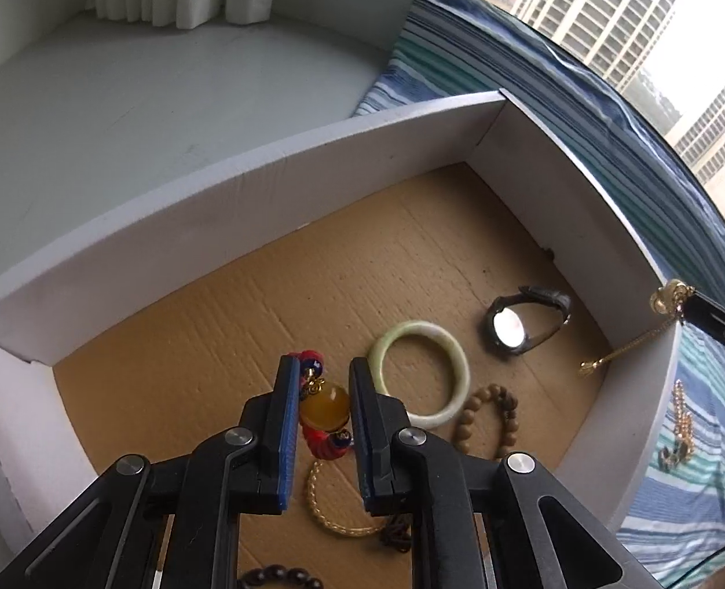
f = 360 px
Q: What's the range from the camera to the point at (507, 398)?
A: About 26.2 cm.
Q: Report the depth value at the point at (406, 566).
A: Looks like 19.4 cm.
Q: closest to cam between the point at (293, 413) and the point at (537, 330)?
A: The point at (293, 413) is the nearer one.
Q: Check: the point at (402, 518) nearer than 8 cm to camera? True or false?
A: false
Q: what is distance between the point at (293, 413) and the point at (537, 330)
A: 29.2 cm
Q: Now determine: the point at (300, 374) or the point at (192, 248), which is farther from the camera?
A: That would be the point at (192, 248).
